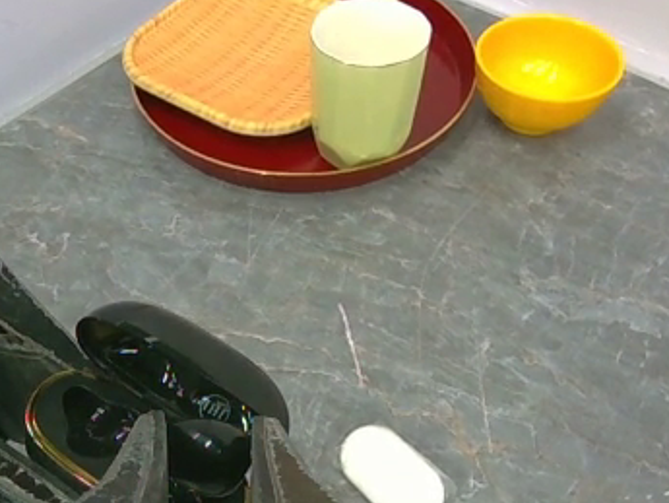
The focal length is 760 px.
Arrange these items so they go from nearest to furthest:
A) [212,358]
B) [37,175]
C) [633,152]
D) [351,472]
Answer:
[212,358] → [351,472] → [37,175] → [633,152]

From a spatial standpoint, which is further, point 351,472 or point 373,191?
point 373,191

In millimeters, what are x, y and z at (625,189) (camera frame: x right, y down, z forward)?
(221, -46, 628)

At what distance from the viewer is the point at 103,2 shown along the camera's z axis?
776 mm

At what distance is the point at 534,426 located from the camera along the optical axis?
1.593 feet

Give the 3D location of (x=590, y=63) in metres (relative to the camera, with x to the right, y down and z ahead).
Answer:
(0.201, -0.148, 0.657)

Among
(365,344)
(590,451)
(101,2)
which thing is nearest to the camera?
(590,451)

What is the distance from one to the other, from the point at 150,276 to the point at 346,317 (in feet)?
0.480

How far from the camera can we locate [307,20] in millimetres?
733

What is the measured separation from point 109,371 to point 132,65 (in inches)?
21.29

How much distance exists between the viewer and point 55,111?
667 millimetres

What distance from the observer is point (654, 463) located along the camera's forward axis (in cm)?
47.4

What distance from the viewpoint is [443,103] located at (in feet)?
2.189

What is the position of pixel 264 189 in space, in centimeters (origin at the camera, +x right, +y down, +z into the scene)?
(-5.7, -4.8, 60.8)

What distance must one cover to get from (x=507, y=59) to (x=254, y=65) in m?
0.213

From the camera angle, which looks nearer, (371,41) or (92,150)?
(371,41)

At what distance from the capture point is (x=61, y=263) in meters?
0.553

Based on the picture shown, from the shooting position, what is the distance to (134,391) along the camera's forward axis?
167mm

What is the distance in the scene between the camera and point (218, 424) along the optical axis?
0.153 metres

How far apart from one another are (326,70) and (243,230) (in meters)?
0.131

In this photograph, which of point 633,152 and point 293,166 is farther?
point 633,152

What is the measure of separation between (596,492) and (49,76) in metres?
0.626

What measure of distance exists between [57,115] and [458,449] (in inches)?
17.69
